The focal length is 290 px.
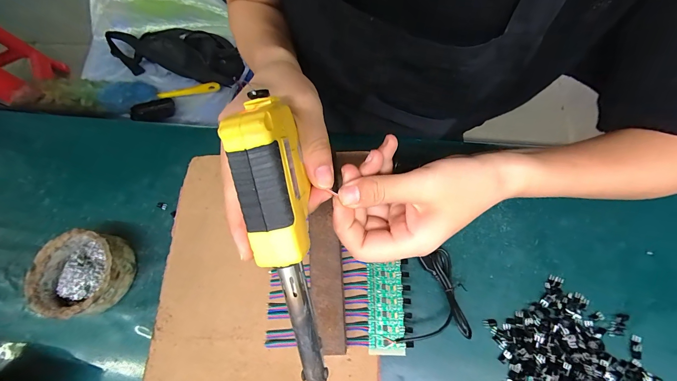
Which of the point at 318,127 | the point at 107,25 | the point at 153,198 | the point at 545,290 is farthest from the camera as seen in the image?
the point at 107,25

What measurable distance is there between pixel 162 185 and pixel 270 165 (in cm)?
27.5

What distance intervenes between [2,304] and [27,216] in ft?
0.328

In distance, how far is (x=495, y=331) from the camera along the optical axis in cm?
27.3

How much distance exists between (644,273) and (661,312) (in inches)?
1.42

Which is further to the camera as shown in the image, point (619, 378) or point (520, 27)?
point (619, 378)

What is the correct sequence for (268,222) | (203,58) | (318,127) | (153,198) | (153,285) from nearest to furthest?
(268,222)
(318,127)
(153,285)
(153,198)
(203,58)

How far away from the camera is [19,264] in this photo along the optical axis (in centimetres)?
34.2

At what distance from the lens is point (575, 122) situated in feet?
3.619

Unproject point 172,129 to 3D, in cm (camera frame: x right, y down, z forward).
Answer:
(-21.6, -7.9, 37.7)

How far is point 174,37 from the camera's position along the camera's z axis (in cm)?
79.3

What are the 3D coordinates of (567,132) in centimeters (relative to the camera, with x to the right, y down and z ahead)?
(88.7, -22.6, 112.0)

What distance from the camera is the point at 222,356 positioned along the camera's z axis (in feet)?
0.886

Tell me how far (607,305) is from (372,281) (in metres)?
0.223

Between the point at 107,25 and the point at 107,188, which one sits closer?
the point at 107,188

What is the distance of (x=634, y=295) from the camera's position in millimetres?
277

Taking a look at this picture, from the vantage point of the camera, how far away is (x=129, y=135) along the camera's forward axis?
1.361 feet

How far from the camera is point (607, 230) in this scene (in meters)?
0.297

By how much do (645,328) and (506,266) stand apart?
0.129m

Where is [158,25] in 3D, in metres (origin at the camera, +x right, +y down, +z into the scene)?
(-0.569, -0.521, 0.913)

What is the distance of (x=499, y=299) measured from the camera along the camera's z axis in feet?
0.929

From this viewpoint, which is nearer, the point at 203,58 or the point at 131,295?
the point at 131,295

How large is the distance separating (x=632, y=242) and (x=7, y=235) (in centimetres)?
69.6
